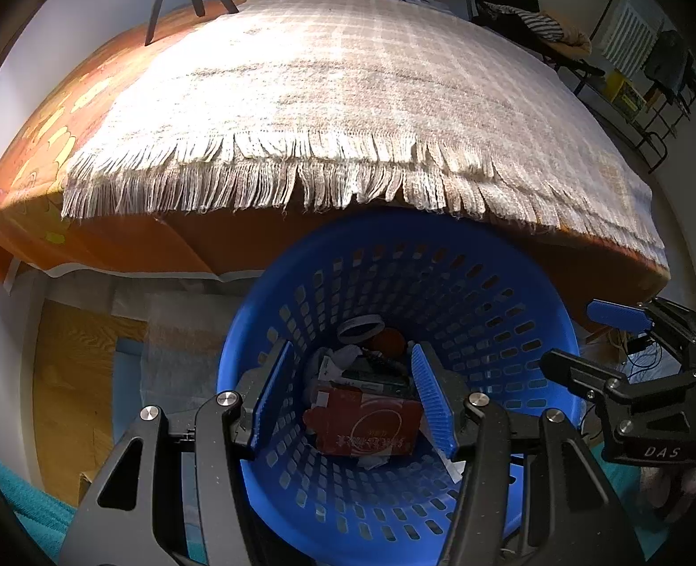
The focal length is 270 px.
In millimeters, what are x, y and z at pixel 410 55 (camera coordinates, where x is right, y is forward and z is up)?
(56, 179, 204)

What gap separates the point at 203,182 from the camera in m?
0.11

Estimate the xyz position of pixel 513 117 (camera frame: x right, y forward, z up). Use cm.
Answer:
(13.8, 16.6, 13.7)

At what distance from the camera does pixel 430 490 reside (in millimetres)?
199

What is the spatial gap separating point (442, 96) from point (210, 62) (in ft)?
0.62

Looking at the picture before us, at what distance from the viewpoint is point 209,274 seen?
26.5cm

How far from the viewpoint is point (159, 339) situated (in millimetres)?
362

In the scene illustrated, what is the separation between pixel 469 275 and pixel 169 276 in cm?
31.9

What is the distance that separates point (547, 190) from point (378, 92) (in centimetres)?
12.9

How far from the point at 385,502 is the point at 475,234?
0.24 m

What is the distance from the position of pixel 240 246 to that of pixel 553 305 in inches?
9.86

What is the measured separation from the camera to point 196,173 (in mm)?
112

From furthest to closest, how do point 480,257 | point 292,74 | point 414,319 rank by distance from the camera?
point 414,319
point 480,257
point 292,74

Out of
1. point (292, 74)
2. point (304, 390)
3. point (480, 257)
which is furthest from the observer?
point (304, 390)

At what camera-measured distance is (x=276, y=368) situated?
0.314ft

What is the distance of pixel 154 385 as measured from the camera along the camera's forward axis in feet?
1.09

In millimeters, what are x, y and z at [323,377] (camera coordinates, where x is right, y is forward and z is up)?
(-29, 301, -108)

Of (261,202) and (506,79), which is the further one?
(506,79)

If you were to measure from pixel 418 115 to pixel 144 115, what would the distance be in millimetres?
187

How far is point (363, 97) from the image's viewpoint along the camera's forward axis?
0.14m

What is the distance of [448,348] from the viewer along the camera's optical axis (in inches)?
13.00

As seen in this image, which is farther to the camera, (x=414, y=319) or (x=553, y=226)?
(x=414, y=319)

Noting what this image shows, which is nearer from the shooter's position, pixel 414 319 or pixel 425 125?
pixel 425 125
